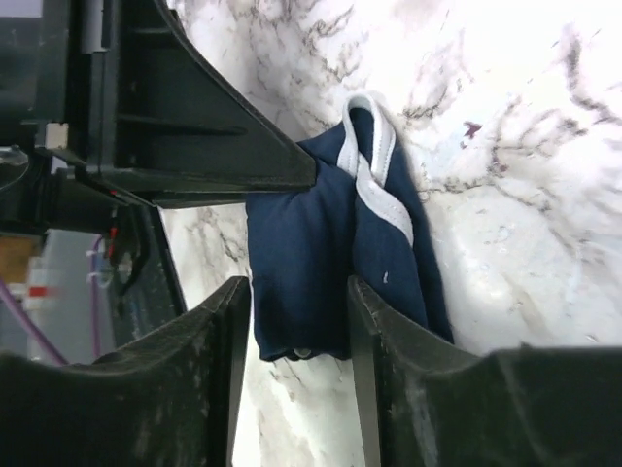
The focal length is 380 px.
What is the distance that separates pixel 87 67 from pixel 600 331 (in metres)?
0.190

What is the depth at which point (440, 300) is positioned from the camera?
5.19 inches

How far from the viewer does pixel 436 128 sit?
0.141m

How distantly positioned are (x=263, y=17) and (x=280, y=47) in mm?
36

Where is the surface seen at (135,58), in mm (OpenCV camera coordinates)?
(-71, -70, 149)

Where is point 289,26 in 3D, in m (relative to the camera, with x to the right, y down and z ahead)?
(-0.015, -0.122, 0.221)

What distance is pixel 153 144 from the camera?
15.1cm

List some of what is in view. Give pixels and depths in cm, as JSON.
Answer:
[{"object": "navy cloth", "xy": [321, 263], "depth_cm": 14.6}]

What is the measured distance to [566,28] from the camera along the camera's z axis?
0.369 ft

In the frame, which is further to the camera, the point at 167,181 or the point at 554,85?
the point at 167,181

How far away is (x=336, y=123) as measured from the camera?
0.596 ft

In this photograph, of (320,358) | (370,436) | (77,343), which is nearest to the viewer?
(370,436)

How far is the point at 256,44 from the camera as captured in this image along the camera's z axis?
0.811 ft

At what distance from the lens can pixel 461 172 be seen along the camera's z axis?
132 millimetres

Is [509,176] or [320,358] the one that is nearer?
[509,176]

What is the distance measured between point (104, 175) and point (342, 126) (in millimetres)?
98

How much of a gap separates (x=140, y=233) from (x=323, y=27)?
0.254 meters

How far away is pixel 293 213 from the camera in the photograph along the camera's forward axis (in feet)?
0.493
